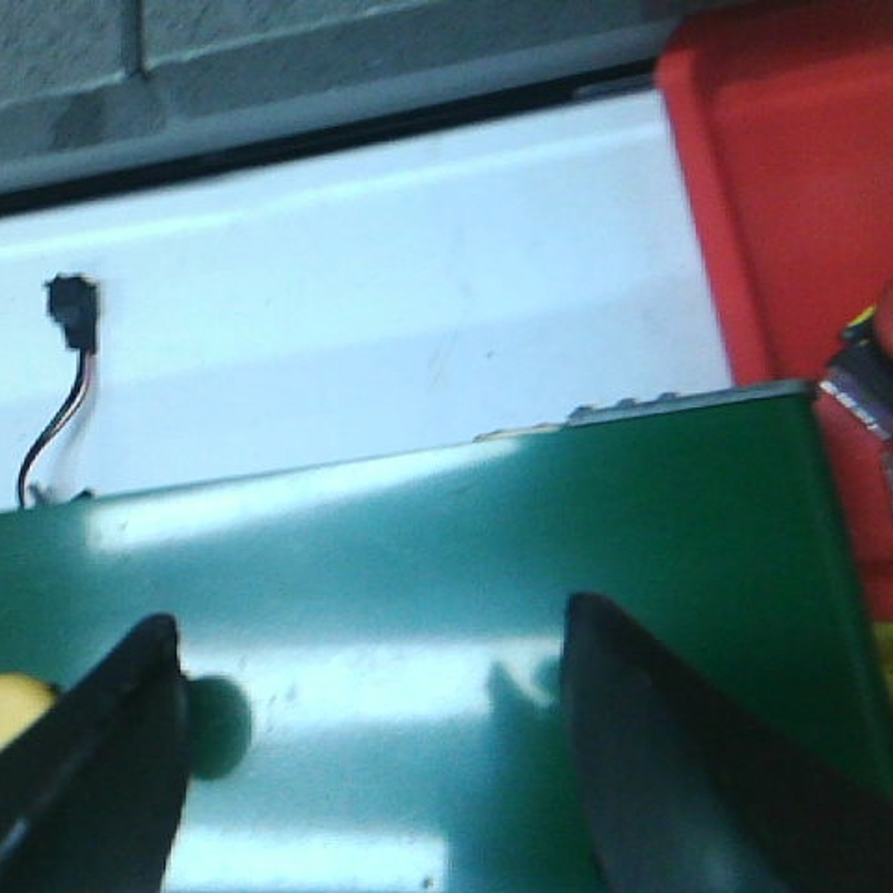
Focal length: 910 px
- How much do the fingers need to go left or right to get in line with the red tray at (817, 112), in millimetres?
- That's 186 millimetres right.
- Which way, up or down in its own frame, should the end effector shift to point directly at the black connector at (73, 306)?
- It's down.
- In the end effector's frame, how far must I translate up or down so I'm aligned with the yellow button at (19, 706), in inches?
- You'd move 4 inches down.
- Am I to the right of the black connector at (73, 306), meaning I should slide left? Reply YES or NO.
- YES
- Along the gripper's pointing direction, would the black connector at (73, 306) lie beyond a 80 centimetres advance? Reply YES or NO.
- NO
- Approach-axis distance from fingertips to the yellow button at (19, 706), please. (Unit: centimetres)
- Estimated 13 centimetres.
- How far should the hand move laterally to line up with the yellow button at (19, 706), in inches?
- For the yellow button at (19, 706): 4 inches left.
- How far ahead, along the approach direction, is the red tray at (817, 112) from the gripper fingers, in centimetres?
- Roughly 32 centimetres.
